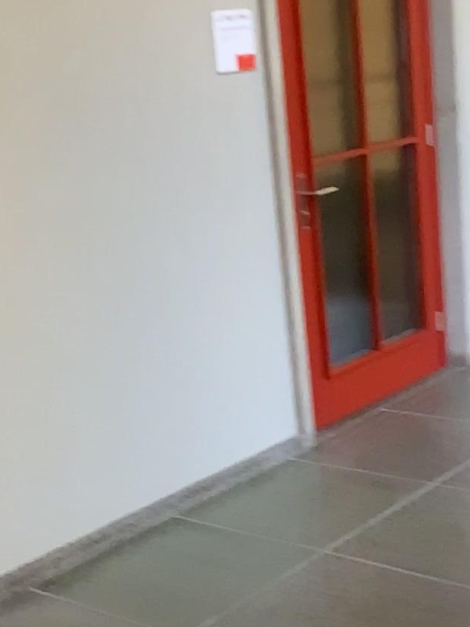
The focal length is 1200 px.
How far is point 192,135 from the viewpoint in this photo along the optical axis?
4292mm

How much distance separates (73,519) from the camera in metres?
3.95

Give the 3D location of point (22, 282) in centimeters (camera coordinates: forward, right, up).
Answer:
(373, -66, 10)

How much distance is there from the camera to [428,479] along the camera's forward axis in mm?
4295

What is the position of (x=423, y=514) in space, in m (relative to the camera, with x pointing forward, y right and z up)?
(4.00, 0.64, -0.67)

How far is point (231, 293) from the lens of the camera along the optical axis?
448 centimetres

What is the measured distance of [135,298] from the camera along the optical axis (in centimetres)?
411

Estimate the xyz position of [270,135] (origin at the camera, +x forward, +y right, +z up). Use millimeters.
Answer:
(4625, 138, 677)

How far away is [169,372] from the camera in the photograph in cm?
425

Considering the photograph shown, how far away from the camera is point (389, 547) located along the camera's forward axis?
3.76 m

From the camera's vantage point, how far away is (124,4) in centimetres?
399

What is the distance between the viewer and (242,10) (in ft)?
14.6
